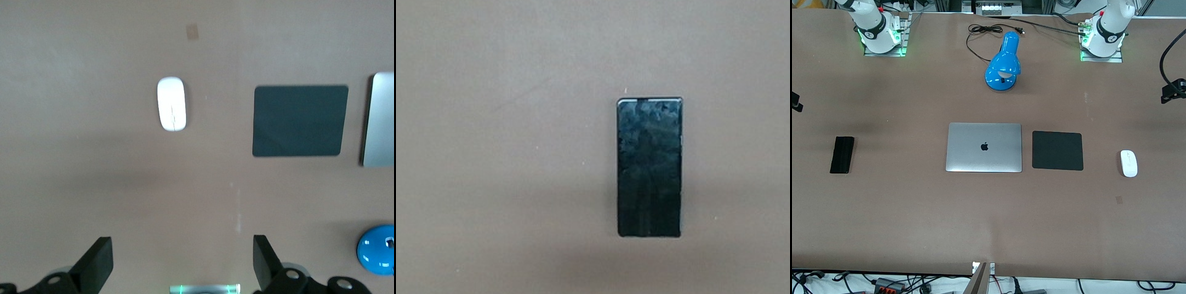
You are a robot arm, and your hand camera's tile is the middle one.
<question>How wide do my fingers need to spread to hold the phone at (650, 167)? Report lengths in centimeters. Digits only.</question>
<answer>7.1</answer>
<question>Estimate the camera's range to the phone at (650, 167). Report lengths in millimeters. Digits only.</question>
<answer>523</answer>
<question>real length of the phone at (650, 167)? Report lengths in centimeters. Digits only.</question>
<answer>15.4</answer>
